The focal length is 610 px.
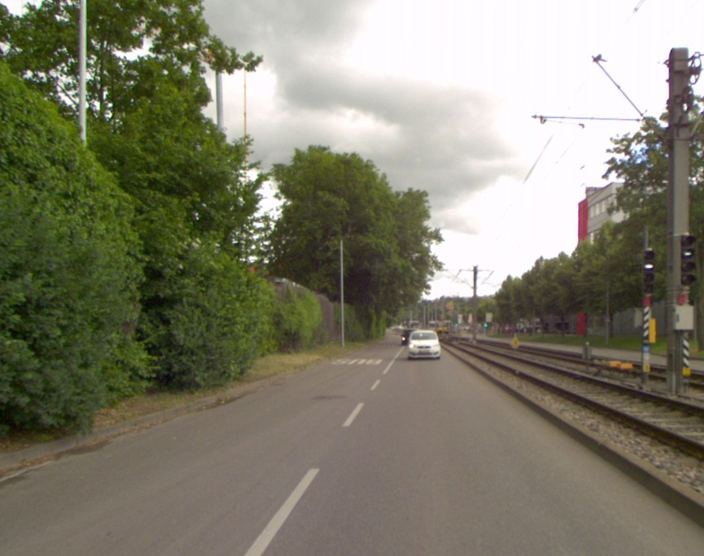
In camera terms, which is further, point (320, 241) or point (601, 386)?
point (320, 241)

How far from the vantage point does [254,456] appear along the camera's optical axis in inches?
332

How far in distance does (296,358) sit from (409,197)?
36.3 m

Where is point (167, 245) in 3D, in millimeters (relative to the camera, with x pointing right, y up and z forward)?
(-3613, 590, 12936)

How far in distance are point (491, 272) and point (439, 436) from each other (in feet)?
174

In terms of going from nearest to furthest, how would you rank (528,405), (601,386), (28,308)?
(28,308), (528,405), (601,386)

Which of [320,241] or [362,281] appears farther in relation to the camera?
[362,281]

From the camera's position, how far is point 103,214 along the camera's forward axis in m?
10.3

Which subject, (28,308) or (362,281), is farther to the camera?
(362,281)

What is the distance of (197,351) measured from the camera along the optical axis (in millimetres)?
13524

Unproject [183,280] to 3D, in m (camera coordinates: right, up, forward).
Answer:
(-3.91, -0.11, 15.18)

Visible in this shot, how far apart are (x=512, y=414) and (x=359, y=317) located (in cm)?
4953

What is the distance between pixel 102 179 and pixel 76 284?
3984mm

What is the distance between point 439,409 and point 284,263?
60.9 meters

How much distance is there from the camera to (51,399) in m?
7.83

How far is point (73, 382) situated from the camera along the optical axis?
810 centimetres

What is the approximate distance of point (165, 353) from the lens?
13259 millimetres

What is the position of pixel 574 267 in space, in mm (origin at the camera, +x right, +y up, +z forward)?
(28555, 1268, 75800)

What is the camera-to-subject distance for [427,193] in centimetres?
6414

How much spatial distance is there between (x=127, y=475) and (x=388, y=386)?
1049 cm

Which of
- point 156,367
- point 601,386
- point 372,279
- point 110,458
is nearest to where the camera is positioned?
point 110,458

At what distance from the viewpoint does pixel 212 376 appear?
14.1 m

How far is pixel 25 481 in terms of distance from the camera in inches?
295
